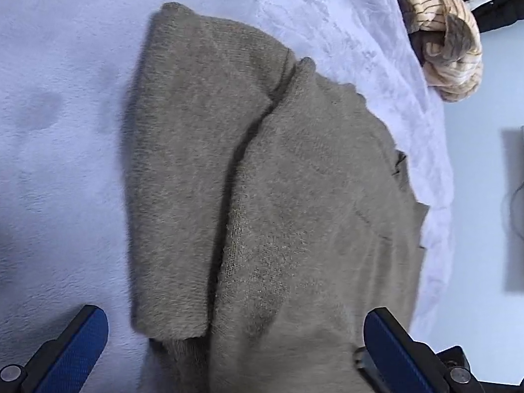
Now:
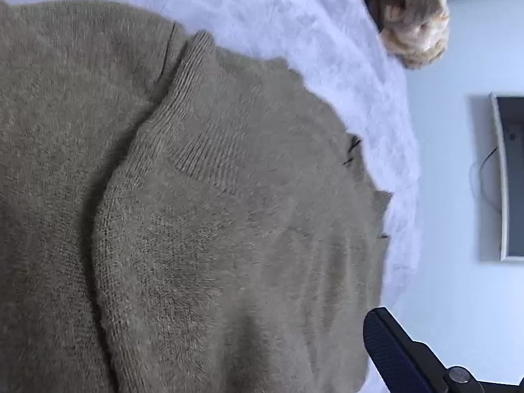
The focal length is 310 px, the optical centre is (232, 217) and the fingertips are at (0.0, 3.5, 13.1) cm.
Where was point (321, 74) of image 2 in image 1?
[378, 100]
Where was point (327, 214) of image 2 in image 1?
[382, 211]
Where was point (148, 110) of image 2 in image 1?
[271, 107]
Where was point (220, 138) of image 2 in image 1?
[316, 134]
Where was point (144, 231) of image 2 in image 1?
[266, 182]
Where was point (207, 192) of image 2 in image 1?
[307, 168]
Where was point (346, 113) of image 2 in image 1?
[396, 133]
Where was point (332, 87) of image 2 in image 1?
[386, 111]
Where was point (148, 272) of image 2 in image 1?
[266, 207]
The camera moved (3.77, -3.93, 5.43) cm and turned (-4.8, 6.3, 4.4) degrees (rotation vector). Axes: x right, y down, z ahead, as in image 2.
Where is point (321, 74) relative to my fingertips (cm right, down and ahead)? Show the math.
In image 1: (378, 100)
Lens distortion: too large to triangulate
Depth by eye ~ 25.0 cm
Right of the camera ~ 8.0 cm
Down from the camera ~ -12.9 cm
From the fingertips = (right, down, depth) - fingertips = (8.0, -12.9, 25.0) - (0.0, 3.5, 13.1) = (8.0, -16.4, 11.9) cm
Would closing now pinch that exact spot? no
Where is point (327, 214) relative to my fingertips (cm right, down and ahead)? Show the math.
In image 1: (382, 211)
Lens distortion: noticeable, but triangulation still works here
With the camera's turn undone = (382, 211) rotated by (4.8, -6.3, -4.4) degrees = (341, 176)
Shift in y = 176 - 214 = -38 px
Pixels from centre = 176 - 217 = -41 px
Depth = (focal length * move down - pixels from centre * move ahead) / shift = (310 * (-3.93) - (-41) * 5.43) / (-38) = (-1218.3 - (-222.63)) / (-38) = -995.67 / (-38) = 26.2 cm
Right of the camera ~ 8.3 cm
Down from the camera ~ -0.3 cm
From the fingertips = (right, down, depth) - fingertips = (8.3, -0.3, 26.2) - (0.0, 3.5, 13.1) = (8.3, -3.8, 13.1) cm
Would closing now pinch that exact spot? no
